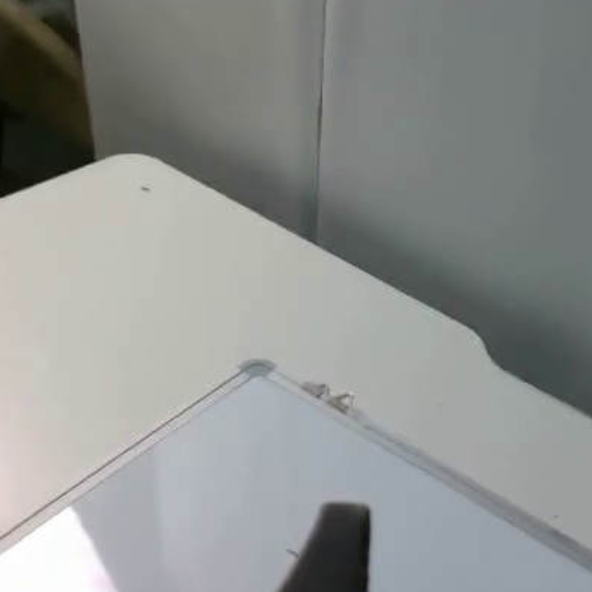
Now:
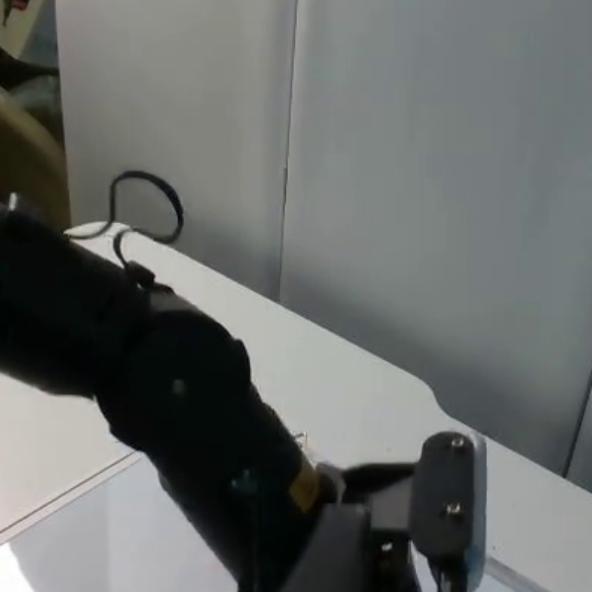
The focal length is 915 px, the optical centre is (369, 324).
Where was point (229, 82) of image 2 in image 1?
[257, 0]
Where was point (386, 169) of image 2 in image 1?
[432, 99]
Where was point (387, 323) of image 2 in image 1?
[433, 263]
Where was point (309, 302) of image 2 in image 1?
[348, 239]
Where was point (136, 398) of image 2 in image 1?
moved
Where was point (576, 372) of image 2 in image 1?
out of view
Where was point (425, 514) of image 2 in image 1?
moved
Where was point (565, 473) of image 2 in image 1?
out of view
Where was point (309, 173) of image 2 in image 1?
[346, 103]
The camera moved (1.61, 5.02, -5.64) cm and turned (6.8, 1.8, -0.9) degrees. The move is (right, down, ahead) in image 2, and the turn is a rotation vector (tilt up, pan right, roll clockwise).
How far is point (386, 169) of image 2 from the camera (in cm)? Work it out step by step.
Match in image 1: (432, 99)
Lens distortion: small
Without the rotation = (432, 99) rotated by (-6.8, -1.8, 0.9) degrees = (405, 212)
Parallax in y = 212 − 169 = 43 px
Pixels from centre = 212 − 324 = -112 px
Depth = (focal length × move down − pixels from centre × move ahead) / parallax = (915 × 5.02 − (-112) × (-5.64)) / 43 = (4593.3 − 631.68) / 43 = 3961.62 / 43 = 92.1 cm
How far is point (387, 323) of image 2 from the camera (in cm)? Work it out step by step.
Match in image 1: (433, 263)
Lens distortion: small
Without the rotation = (433, 263) rotated by (-6.8, -1.8, 0.9) degrees = (404, 373)
Parallax in y = 373 − 323 = 50 px
Pixels from centre = 373 − 324 = 49 px
Depth = (focal length × move down − pixels from centre × move ahead) / parallax = (915 × 5.02 − 49 × (-5.64)) / 50 = (4593.3 − (-276.36)) / 50 = 4869.66 / 50 = 97.4 cm
